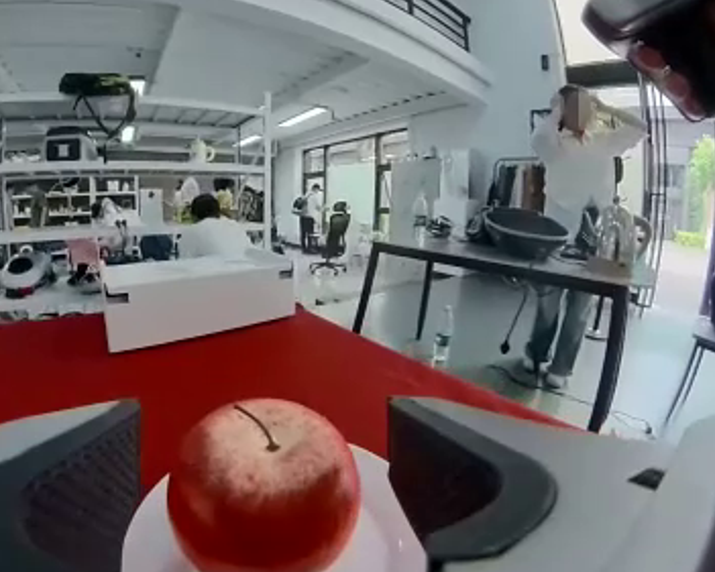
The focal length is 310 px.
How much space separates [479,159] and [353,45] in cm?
257.5

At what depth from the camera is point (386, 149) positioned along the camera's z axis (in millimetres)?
5611

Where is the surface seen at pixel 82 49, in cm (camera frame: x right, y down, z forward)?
(-266.5, -243.9, 175.7)

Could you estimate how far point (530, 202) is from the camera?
3.522m

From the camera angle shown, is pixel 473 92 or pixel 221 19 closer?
pixel 221 19

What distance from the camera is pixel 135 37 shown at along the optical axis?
6.155ft

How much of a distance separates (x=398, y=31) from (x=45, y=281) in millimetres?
3813

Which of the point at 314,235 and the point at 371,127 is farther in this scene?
the point at 314,235

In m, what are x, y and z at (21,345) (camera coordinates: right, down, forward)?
(-0.386, 0.086, 0.227)

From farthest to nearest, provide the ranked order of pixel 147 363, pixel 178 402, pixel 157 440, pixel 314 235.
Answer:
1. pixel 314 235
2. pixel 147 363
3. pixel 178 402
4. pixel 157 440

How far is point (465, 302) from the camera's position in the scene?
316.0cm

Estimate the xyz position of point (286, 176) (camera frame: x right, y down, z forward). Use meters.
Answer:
(-1.481, -2.399, 6.275)

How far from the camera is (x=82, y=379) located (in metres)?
0.218

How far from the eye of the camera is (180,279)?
0.996 feet

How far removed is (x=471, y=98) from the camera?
12.460ft

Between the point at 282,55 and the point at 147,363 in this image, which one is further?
the point at 282,55

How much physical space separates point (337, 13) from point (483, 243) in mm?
2233

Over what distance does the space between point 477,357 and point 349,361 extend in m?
1.873

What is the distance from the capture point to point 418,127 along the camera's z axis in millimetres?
4864

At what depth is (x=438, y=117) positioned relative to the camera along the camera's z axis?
455.3cm

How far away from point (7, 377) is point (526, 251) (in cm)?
134.7

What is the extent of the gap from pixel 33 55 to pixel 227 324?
160.66 inches

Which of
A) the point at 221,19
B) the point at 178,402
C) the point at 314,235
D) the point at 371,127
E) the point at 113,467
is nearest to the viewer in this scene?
the point at 113,467
